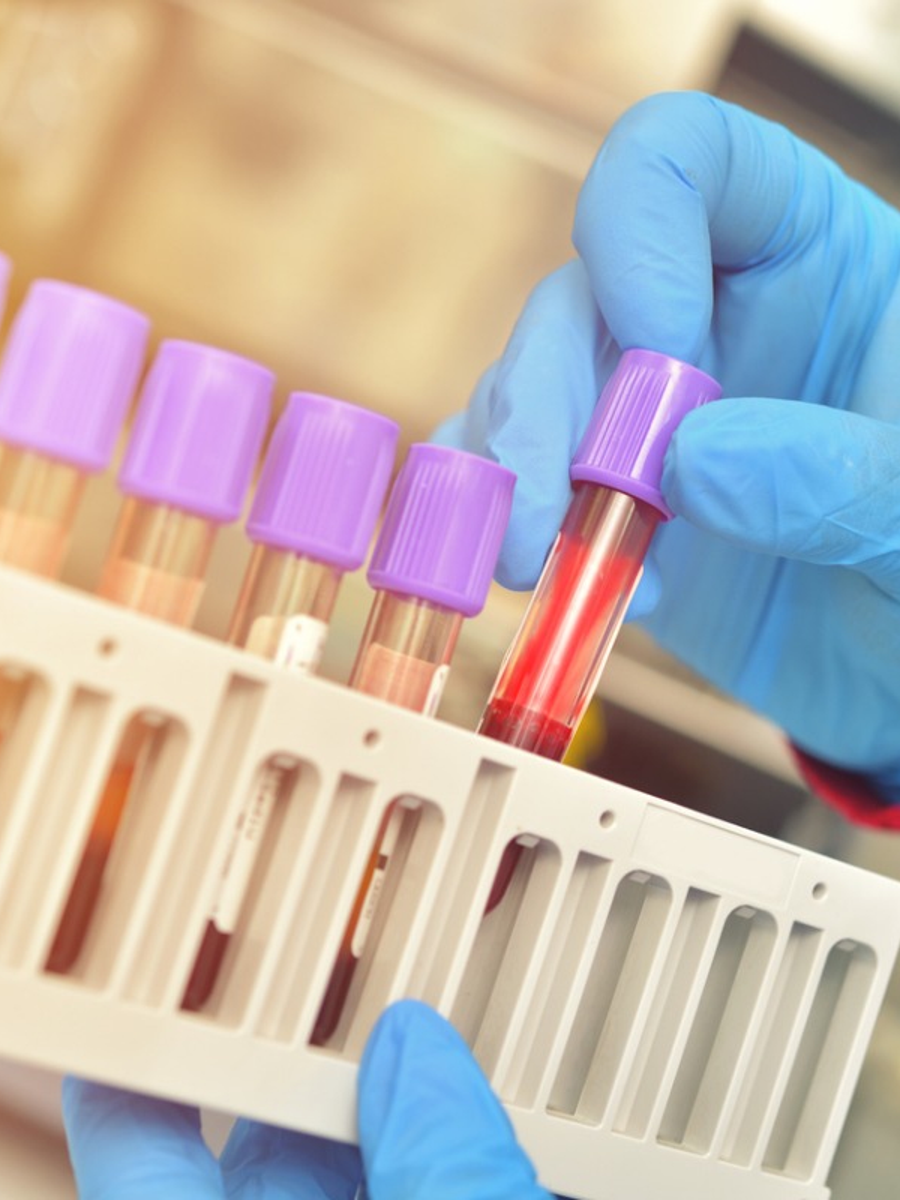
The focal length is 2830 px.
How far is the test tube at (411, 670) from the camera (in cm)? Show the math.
Endpoints: (476, 454), (309, 1044)
Physical span ≈ 8.3 cm
Span in pixels = sqrt((476 - 309)^2 + (1044 - 454)^2) = 613 px
Distance from the camera = focal length * physical span / span in pixels = 2830 * 8.3 / 613 = 38.3 cm
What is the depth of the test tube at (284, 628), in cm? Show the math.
Endpoints: (366, 410), (183, 1010)
Physical span ≈ 8.3 cm
Span in pixels = sqrt((366 - 183)^2 + (1010 - 410)^2) = 627 px
Distance from the camera = focal length * physical span / span in pixels = 2830 * 8.3 / 627 = 37.5 cm
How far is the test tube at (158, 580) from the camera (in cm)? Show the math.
Endpoints: (222, 349), (47, 966)
Physical span ≈ 8.3 cm
Span in pixels = sqrt((222 - 47)^2 + (966 - 349)^2) = 641 px
Distance from the camera = focal length * physical span / span in pixels = 2830 * 8.3 / 641 = 36.6 cm
